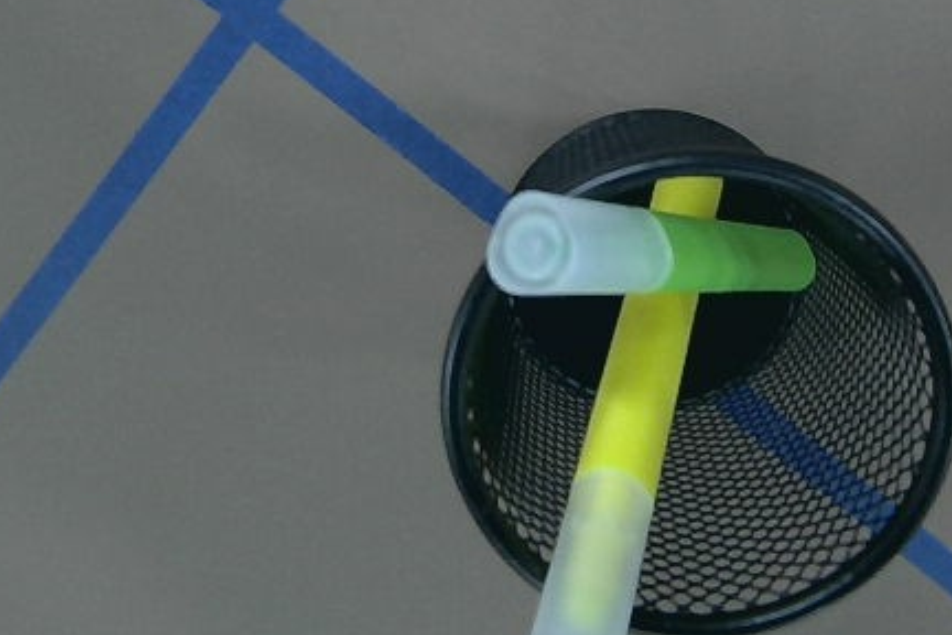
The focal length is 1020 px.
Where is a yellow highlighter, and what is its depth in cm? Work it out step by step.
Location: (589, 589)
Opposite edges: (574, 484), (654, 500)
Size in the image = sqrt((654 - 574)**2 + (500 - 484)**2) = 82 px
Real size ~ 1.4 cm
Depth = focal length * real size / size in the image = 1020 * 1.4 / 82 = 17.4 cm
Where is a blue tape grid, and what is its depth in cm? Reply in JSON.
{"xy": [252, 20], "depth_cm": 25.9}
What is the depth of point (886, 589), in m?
0.282
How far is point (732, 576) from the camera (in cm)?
20.2
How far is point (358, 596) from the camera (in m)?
0.286
